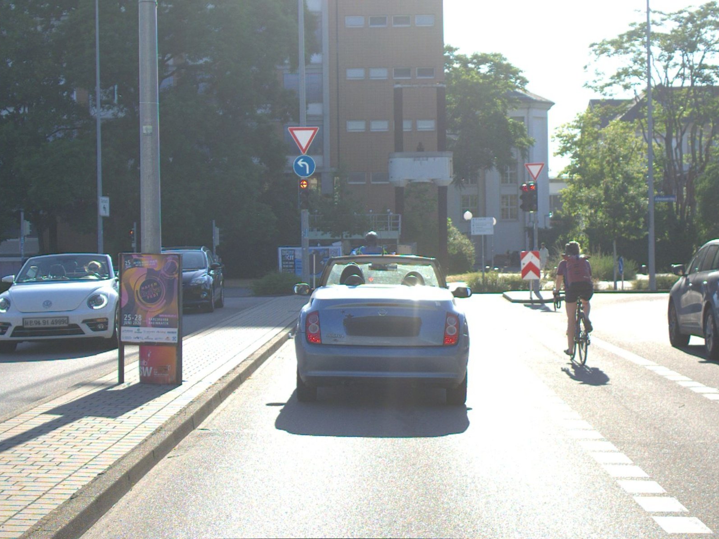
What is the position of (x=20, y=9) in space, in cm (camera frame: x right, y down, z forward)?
(-1742, -1327, 7876)

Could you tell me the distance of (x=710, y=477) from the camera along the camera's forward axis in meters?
10.3

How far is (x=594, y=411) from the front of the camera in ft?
46.8

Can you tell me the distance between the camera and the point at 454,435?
1235 centimetres

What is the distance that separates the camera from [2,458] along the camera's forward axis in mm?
9752

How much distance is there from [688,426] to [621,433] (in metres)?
0.95

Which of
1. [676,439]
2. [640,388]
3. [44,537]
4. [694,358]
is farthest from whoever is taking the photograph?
[694,358]

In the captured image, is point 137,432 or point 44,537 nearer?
point 44,537

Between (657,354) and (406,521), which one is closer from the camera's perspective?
(406,521)

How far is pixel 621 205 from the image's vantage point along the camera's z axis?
2617 inches

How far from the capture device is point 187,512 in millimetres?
8661

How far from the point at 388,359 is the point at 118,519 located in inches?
225

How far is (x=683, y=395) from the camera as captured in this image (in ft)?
52.6

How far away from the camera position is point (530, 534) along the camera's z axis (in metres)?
8.12

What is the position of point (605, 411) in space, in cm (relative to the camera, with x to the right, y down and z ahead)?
(227, 131, 1426)

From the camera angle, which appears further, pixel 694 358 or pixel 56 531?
pixel 694 358

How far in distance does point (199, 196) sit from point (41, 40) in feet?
37.1

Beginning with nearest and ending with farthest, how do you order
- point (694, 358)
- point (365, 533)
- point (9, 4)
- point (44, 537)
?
point (44, 537)
point (365, 533)
point (694, 358)
point (9, 4)

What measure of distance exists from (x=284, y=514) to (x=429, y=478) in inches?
76.9

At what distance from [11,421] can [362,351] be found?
348 cm

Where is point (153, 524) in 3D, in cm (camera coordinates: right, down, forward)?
(-111, 137, 827)

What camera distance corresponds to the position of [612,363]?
20132mm

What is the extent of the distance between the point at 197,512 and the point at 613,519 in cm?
234
